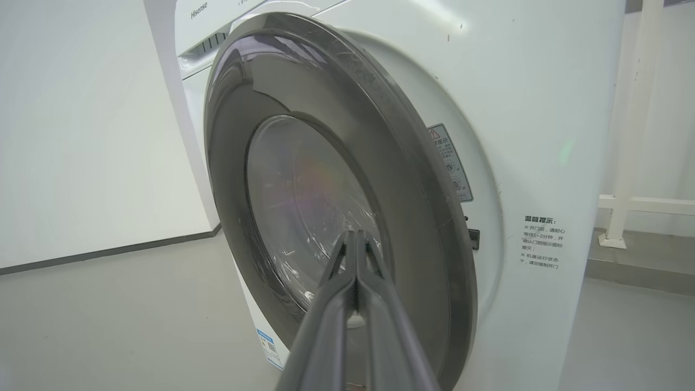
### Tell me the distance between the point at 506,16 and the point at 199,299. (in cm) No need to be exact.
130 centimeters

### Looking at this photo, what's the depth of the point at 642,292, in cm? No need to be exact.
78 centimeters

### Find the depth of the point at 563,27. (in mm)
172 millimeters

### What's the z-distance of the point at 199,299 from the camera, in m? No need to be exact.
1.13 meters

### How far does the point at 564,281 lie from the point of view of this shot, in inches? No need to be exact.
9 inches

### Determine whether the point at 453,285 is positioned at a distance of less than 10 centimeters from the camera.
No

